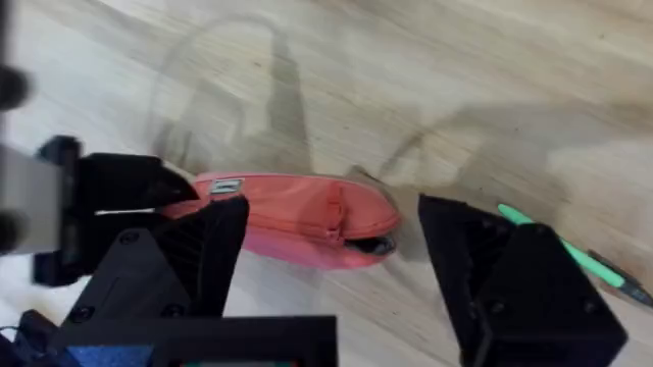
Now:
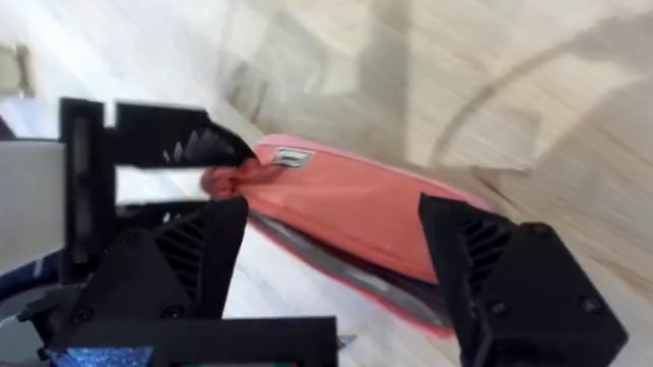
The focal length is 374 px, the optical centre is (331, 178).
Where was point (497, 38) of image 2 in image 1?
[353, 81]
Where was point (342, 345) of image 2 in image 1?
hidden
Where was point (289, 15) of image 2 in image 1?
[207, 82]
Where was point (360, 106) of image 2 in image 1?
[271, 138]
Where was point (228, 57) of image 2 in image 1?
[153, 119]
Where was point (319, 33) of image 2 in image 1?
[233, 91]
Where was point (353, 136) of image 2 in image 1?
[269, 161]
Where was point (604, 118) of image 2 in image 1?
[421, 120]
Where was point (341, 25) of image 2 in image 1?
[249, 85]
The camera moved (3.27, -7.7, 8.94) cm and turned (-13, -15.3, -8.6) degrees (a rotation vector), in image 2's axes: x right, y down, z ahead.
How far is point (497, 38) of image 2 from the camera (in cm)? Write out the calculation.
Same point in image 1: (353, 81)
Lens distortion: small
Without the rotation = (353, 81) rotated by (13, 15.3, 8.6) degrees = (489, -13)
Disparity in y = -13 - 38 = -51 px
Pixels from centre = -13 - 178 = -191 px
Depth = (focal length × move down - pixels from centre × move ahead) / disparity = (374 × (-7.7) - (-191) × 8.94) / (-51) = (-2879.8 - (-1707.54)) / (-51) = -1172.26 / (-51) = 23.0 cm
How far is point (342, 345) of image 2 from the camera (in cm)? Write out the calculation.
Same point in image 1: hidden, so can't triangulate
Depth ≈ 35.7 cm
